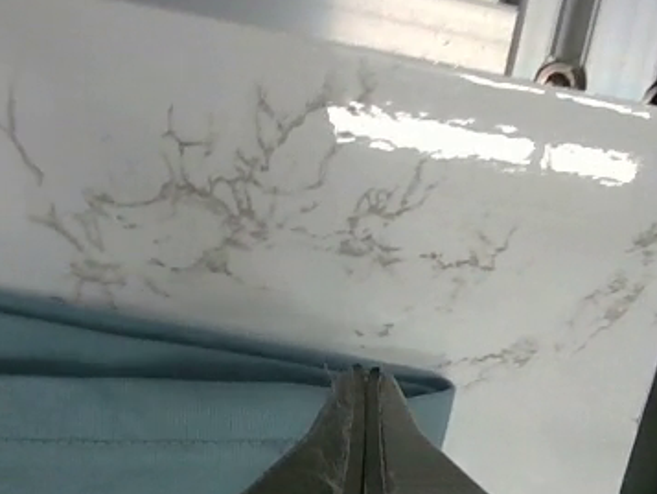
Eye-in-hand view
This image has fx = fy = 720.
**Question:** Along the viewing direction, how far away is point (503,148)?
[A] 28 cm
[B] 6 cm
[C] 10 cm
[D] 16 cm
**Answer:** [D]

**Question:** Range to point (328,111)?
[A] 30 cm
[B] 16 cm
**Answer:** [B]

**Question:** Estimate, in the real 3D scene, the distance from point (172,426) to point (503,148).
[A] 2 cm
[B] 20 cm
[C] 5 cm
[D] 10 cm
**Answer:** [D]

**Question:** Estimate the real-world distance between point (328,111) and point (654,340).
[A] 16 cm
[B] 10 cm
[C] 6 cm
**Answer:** [B]

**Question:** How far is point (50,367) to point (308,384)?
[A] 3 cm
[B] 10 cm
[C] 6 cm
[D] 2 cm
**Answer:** [C]

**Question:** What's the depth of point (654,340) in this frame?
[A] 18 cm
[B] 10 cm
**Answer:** [A]

